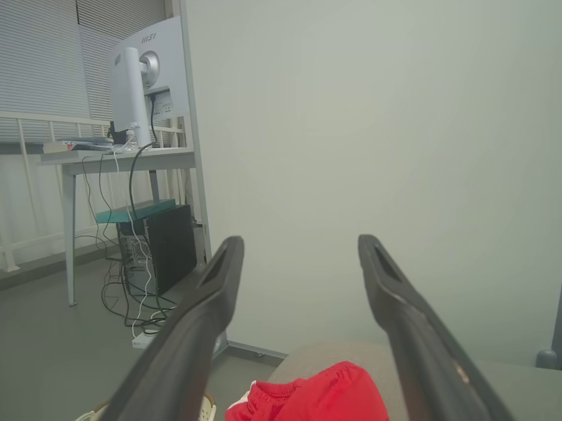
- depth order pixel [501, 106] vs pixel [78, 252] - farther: pixel [78, 252]
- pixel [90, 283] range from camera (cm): 187.0
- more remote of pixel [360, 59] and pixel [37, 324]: pixel [37, 324]
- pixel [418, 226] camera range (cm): 67.1
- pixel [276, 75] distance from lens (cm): 76.1
